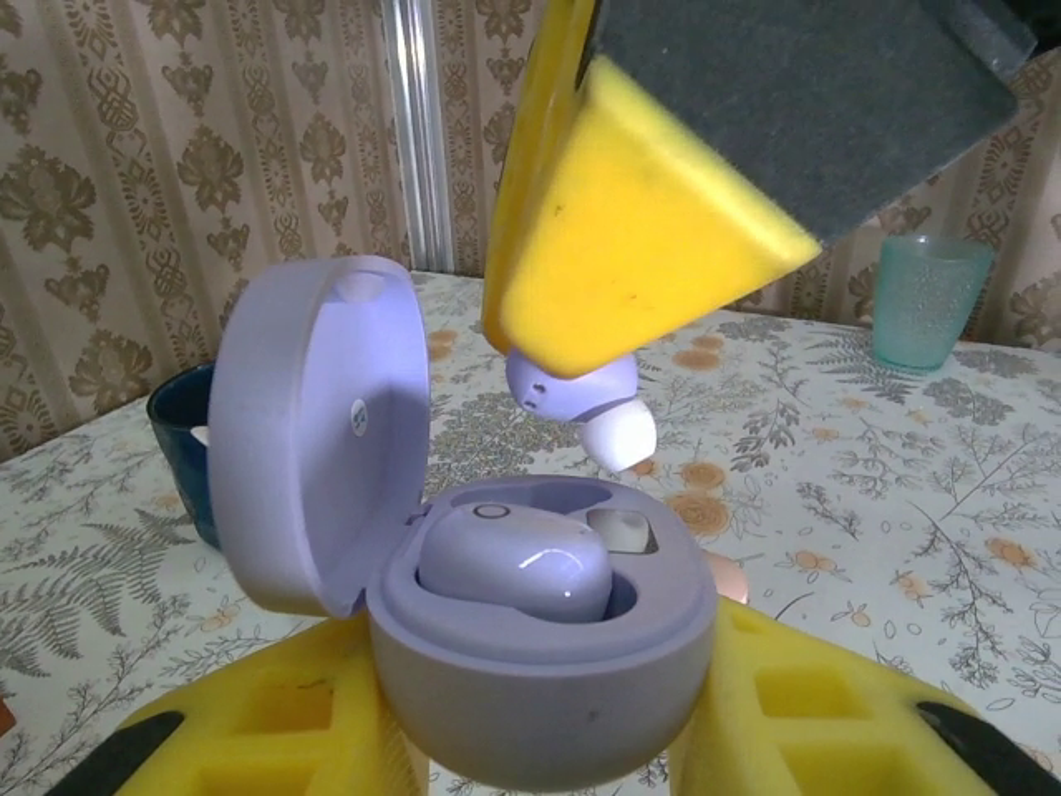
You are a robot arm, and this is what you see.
Prompt: Is it untrue that the teal tumbler at (912, 299) is not left of the open lid at (315, 448)?
Response: No

Prompt: Which of the two gets the larger horizontal pixel coordinate, the dark blue mug at (174, 440) or the teal tumbler at (912, 299)?
Response: The teal tumbler

Prompt: If objects were handed over in order from the top of the image to the bottom, which of the dark blue mug at (174, 440) or the teal tumbler at (912, 299) would be handed over last?
Response: The dark blue mug

Prompt: With y measured upward from the image's bottom edge, which of the dark blue mug at (174, 440) or the teal tumbler at (912, 299) comes first when sorting by y descending?
Response: The teal tumbler

